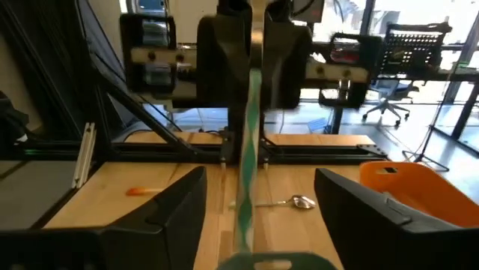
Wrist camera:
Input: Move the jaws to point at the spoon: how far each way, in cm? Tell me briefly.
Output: Just 11.0 centimetres to the right and 24.5 centimetres down.
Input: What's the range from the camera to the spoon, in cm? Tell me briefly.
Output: Around 49.2 centimetres.
